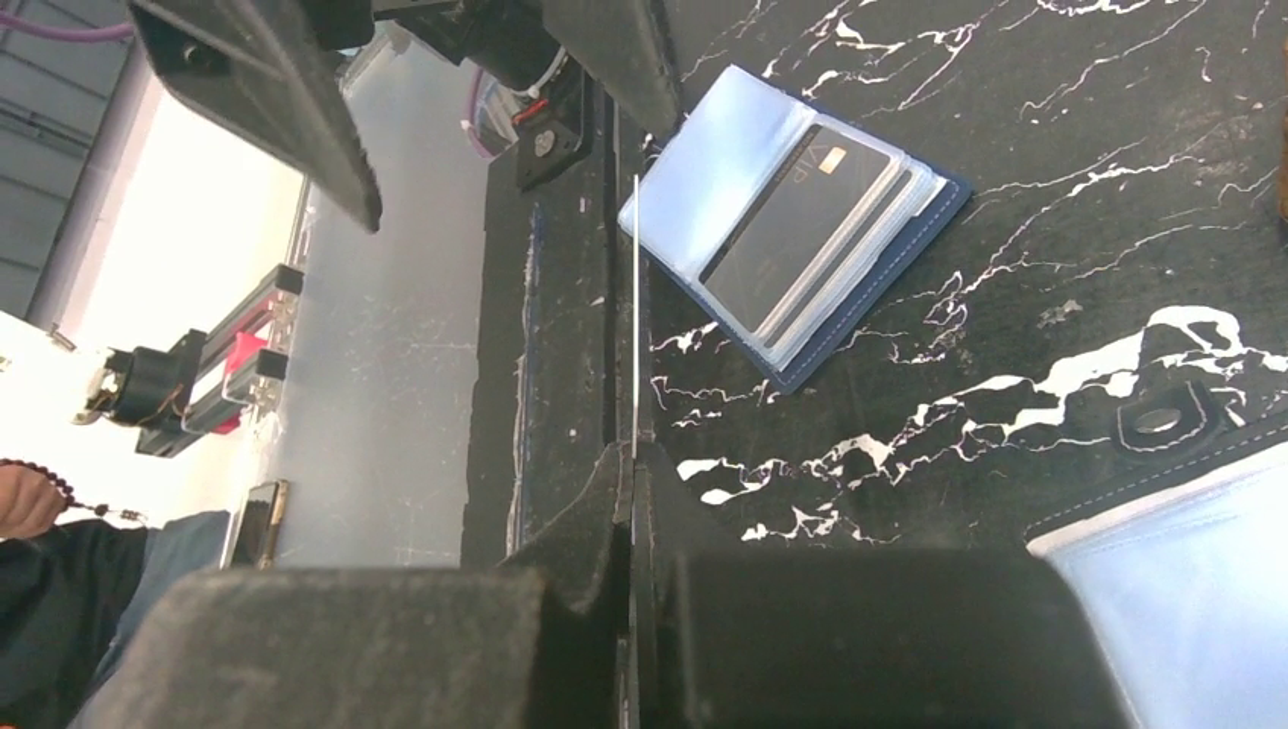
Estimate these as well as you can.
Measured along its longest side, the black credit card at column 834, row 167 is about 8.4 cm.
